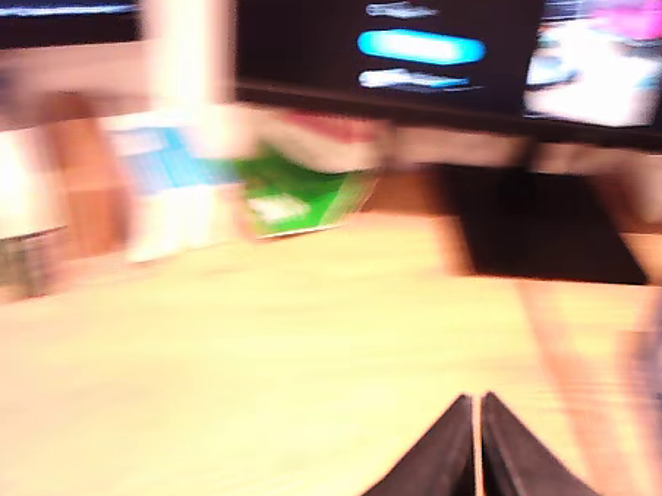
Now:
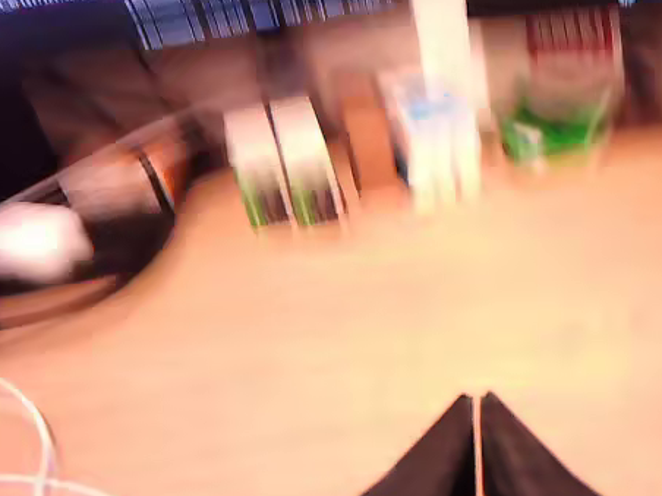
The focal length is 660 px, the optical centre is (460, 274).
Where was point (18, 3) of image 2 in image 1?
out of view
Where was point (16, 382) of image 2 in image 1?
out of view
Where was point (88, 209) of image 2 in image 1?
out of view
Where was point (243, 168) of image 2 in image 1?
out of view
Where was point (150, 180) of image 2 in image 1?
out of view
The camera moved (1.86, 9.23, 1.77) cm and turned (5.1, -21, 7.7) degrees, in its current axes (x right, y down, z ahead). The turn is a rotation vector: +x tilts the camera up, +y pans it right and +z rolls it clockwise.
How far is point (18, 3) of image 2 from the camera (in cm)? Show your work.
Same point in image 1: out of view, so can't triangulate
Estimated depth ≈ 42.9 cm
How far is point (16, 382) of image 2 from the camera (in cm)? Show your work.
Same point in image 1: out of view, so can't triangulate
Estimated depth ≈ 37.5 cm
